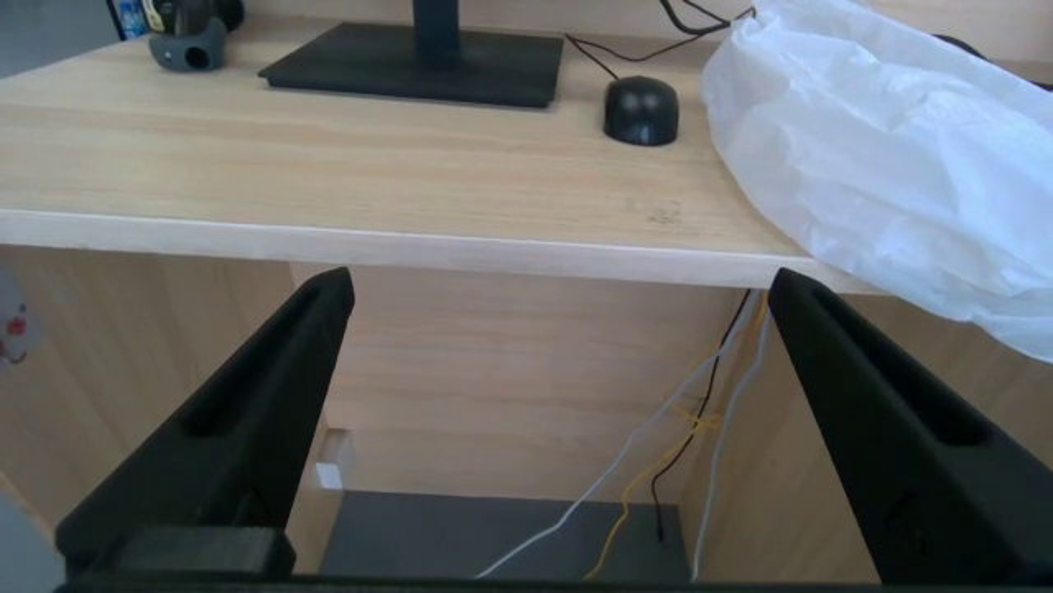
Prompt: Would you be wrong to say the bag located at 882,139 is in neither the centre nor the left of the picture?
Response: no

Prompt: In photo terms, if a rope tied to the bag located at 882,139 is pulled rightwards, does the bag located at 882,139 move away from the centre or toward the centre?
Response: away from the centre

